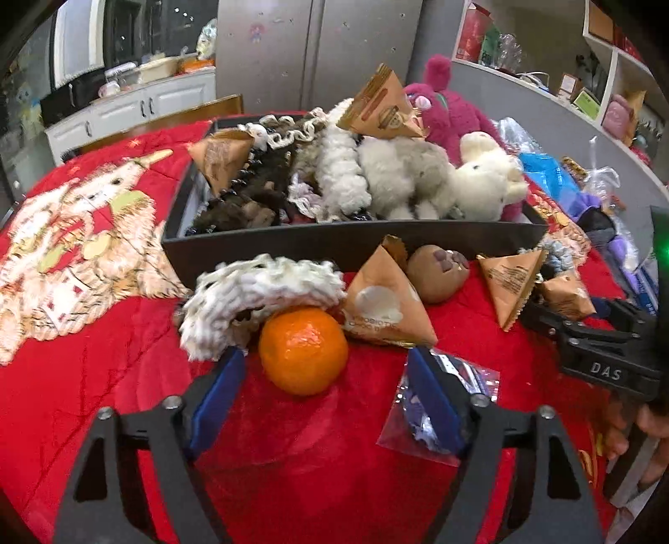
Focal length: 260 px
How far back from the lens is the spot at pixel (305, 187) (centimetres)? Round it. Say it as you would aloud.
Seventeen centimetres

How far off is the spot at pixel (218, 476) from the spot at pixel (305, 187) (centimetres)? Round it. Say it as you would aloud.
Eighteen centimetres

Range to the spot at pixel (208, 89) (centimetres)? Round it. Say it as you would aloud.
One hundred six centimetres

Does the spot at pixel (333, 446) appear closer to the camera than the spot at pixel (358, 208) in this picture? (Y/N)
Y

What distance separates the spot at pixel (265, 276) from the camera (centimetres)? Round it. Say it as you would aloud.
Nine centimetres

